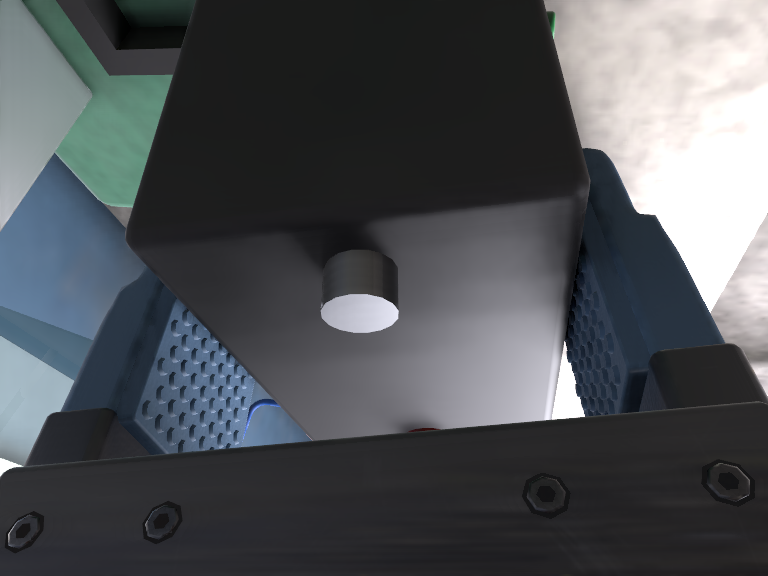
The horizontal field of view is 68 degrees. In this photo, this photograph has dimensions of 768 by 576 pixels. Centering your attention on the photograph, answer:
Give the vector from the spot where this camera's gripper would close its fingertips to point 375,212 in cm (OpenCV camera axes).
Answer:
(-0.3, -0.1, -5.0)

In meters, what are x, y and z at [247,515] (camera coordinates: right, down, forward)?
(-0.015, 0.026, 0.065)

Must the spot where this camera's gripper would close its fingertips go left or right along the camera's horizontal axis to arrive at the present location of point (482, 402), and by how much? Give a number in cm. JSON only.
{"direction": "right", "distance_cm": 2.3}

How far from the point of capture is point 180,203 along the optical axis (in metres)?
0.09

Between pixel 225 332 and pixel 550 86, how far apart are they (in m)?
0.07

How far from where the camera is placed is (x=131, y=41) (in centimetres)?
22.8

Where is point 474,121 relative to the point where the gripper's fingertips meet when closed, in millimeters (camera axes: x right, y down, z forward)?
(12, -15, -46)

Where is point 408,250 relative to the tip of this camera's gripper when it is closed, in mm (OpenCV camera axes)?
(2, 4, -43)

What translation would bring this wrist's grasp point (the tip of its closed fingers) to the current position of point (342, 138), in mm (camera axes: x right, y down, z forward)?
(-8, -14, -42)

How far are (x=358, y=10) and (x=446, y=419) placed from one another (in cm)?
10.0

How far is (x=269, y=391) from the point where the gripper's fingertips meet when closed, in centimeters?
4.4

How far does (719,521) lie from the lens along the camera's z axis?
0.181 feet

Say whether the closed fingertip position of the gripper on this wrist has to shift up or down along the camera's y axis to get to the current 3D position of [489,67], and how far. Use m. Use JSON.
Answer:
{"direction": "up", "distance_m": 0.026}

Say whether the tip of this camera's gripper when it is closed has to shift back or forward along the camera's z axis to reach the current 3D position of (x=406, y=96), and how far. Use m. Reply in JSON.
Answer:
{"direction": "back", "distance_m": 0.040}

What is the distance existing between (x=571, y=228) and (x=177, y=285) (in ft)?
0.21

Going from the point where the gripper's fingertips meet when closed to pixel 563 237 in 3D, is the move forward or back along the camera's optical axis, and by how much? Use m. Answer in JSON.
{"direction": "back", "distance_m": 0.046}

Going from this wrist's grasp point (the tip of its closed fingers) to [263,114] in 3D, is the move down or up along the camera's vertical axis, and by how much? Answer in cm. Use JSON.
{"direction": "up", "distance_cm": 1.9}

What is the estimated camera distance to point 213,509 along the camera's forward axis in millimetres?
66

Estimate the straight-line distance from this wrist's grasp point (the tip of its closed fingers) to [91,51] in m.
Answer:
0.20

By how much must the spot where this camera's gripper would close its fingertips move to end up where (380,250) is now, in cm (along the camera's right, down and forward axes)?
(-0.2, 0.4, -4.3)
